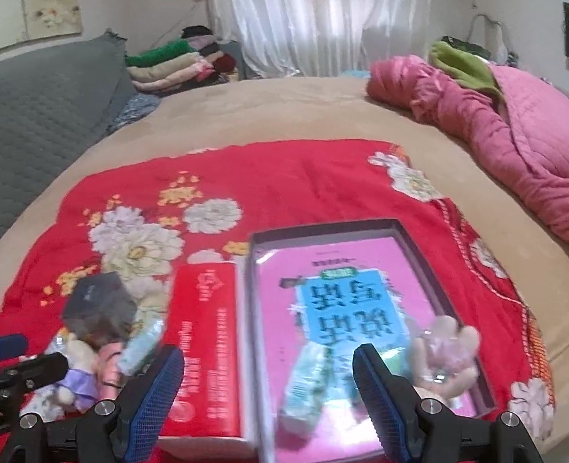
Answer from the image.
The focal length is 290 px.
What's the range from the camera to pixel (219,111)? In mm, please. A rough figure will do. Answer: 1098mm
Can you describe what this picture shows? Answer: A robot's dark gripper reaches over a bed where a red floral cloth holds various items, with folded clothes and blankets around it and curtains behind.
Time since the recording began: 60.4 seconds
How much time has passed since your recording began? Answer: 60.4 seconds
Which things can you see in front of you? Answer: I can see a red box, a pink-lined tray holding packs and a plush toy, a dark grey box, some small items on the left, a red floral cloth, folded clothes and a pink blanket.
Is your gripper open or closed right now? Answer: It is open.
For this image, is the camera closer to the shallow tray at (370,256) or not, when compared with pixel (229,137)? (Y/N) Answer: Y
